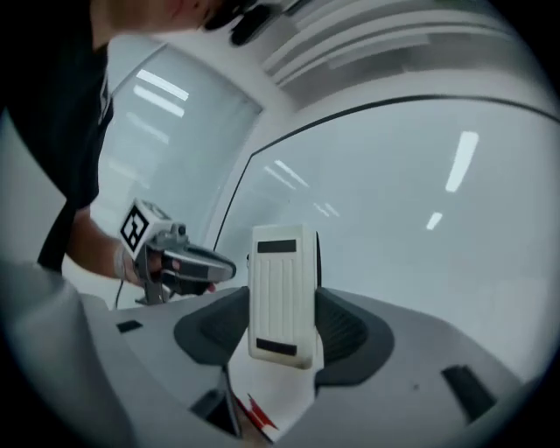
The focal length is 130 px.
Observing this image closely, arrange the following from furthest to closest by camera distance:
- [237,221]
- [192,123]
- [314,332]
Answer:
[192,123], [237,221], [314,332]

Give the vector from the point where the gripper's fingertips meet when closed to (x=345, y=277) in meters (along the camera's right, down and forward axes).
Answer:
(0.100, 0.029, 0.068)

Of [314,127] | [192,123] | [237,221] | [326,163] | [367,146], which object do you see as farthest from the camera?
[192,123]

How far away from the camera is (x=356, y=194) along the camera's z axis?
7.94 inches

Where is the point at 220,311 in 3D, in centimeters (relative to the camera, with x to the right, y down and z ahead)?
(-3.6, 5.2, 6.5)

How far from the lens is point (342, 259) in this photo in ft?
0.614

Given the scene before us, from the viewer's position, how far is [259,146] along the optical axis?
1.042 meters

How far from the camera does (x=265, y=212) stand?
0.376 m

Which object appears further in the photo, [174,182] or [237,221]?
[174,182]

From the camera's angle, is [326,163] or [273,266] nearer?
[273,266]

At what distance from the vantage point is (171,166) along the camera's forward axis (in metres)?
0.740

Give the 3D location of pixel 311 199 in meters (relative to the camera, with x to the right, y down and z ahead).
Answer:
(0.063, -0.049, 0.269)

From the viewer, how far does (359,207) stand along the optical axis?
0.631ft

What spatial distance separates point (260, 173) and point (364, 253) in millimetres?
455

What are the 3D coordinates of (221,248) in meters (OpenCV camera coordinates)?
(-0.258, 0.111, 0.535)

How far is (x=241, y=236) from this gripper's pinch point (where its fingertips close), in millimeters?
355

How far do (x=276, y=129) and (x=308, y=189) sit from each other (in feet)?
3.802

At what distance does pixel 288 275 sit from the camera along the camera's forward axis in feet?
0.304

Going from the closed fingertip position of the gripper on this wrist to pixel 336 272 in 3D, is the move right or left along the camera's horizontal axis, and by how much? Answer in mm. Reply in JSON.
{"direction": "right", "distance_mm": 91}

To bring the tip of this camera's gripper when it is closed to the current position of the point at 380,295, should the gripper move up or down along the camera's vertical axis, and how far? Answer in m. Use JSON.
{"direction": "down", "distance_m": 0.041}

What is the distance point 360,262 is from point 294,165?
0.297 meters

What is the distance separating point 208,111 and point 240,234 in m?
1.065

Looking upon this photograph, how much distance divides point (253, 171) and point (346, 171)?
445mm

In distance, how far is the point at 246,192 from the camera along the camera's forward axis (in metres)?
0.531

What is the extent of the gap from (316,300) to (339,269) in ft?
0.383

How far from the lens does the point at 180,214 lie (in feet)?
2.630

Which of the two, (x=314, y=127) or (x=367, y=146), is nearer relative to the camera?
(x=367, y=146)
